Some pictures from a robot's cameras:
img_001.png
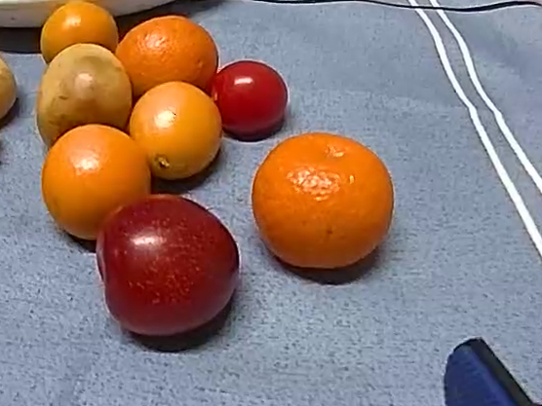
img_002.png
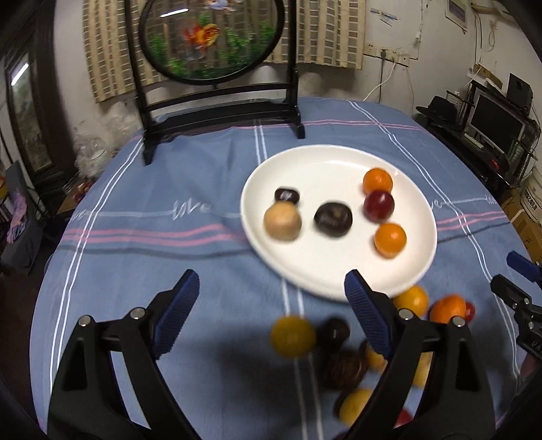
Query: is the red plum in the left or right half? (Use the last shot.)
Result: Right
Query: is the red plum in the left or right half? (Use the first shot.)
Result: Left
